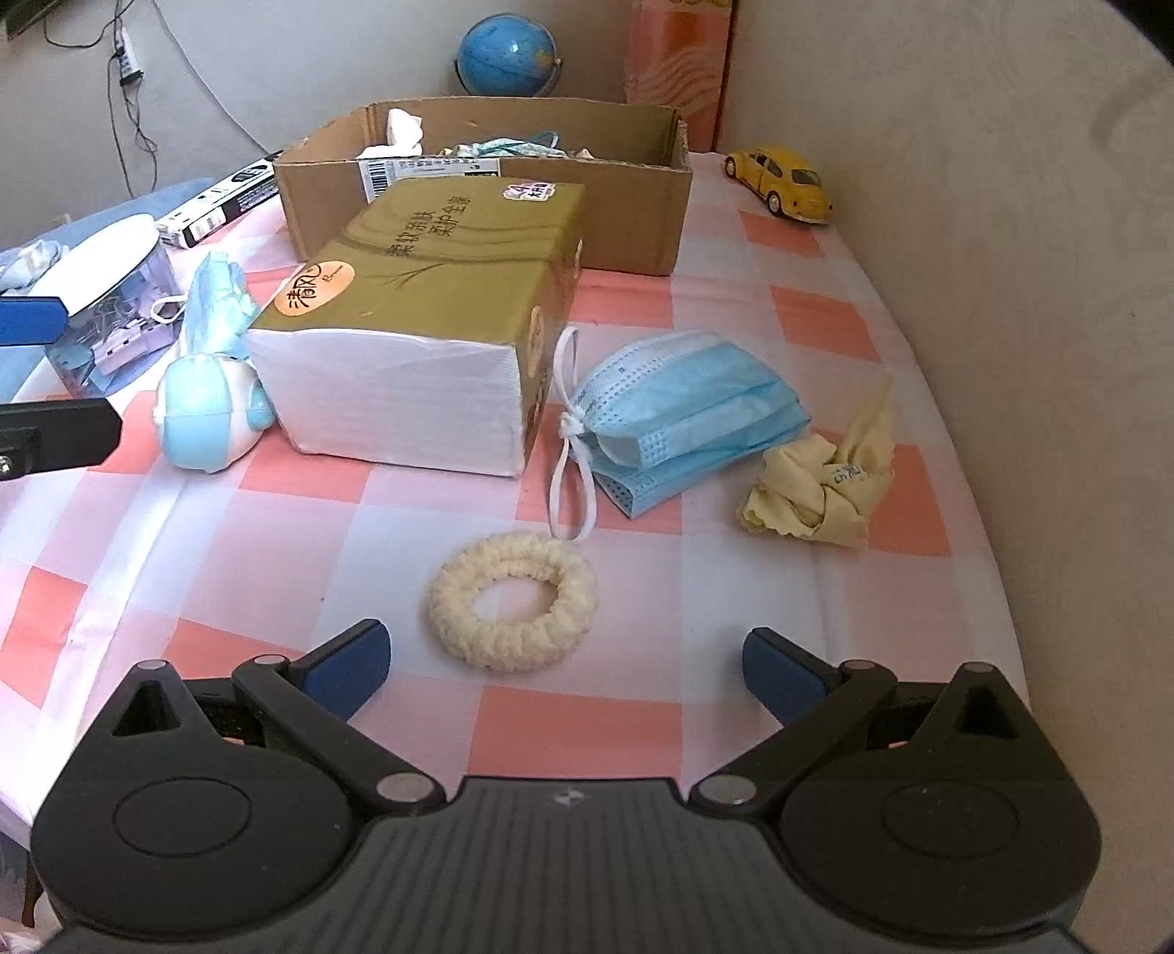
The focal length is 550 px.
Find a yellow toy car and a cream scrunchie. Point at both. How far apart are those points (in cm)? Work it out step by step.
Yellow toy car: at (784, 180), depth ≈ 32.6 cm
Cream scrunchie: at (507, 647), depth ≈ 14.4 cm
Offset in the image plane ≈ 32.4 cm
Depth offset = 32.6 - 14.4 = 18.2 cm
Distance = √(offset in the image plane² + depth offset²) = √(32.4² + 18.2²) = 37.2 cm
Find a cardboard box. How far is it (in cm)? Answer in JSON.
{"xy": [409, 346], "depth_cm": 14.8}
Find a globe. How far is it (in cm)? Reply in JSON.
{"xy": [507, 54], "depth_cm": 76.9}
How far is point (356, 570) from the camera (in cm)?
16.7
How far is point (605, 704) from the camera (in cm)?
14.4
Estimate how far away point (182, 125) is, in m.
0.94
